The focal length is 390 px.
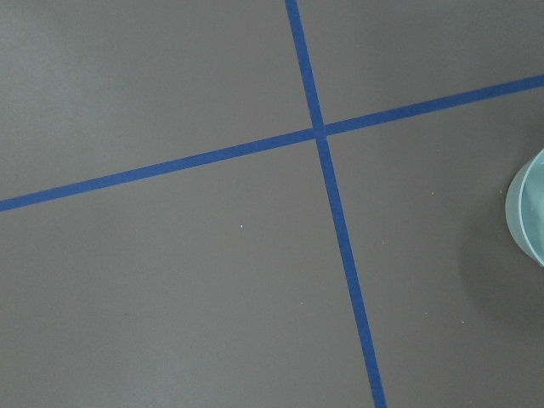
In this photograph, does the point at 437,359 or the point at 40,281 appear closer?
the point at 437,359

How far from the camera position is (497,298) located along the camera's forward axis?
0.346 metres

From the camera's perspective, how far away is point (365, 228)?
0.354 m

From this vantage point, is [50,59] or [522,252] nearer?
[522,252]

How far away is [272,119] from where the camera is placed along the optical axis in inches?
14.16

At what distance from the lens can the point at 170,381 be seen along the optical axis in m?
0.365

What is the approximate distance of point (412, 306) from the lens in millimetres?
351

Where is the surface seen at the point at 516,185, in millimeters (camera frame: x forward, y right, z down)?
(328, 203, -17)

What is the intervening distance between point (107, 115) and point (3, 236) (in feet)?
0.506

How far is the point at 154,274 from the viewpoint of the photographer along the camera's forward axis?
367 mm

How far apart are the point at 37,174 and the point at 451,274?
39.3 centimetres

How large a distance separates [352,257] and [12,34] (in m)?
0.386

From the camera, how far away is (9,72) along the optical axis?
14.84 inches

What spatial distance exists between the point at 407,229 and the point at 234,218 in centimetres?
15.6

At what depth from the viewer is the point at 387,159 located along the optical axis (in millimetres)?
352

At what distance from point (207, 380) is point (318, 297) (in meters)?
0.128

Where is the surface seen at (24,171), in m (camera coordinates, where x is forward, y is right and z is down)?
(0.376, -0.237, -0.033)

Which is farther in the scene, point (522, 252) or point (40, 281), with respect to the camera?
point (40, 281)

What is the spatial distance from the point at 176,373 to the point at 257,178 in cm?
19.6

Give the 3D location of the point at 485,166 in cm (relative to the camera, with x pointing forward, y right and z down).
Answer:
(34.7, 18.8, -3.5)

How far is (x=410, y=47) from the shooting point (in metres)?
0.351
